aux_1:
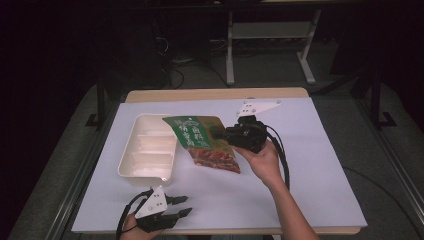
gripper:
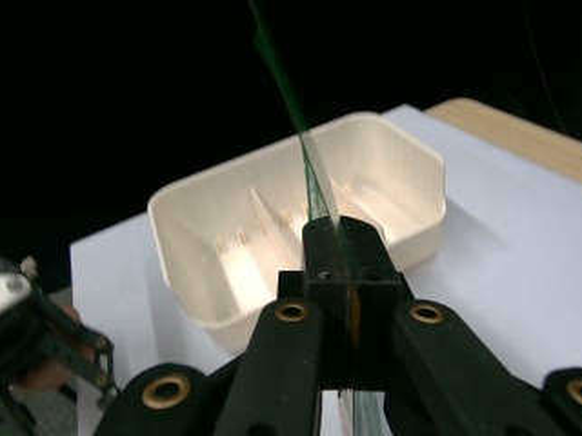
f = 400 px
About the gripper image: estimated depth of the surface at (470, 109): 59.1 cm
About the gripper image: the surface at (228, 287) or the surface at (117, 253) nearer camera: the surface at (228, 287)
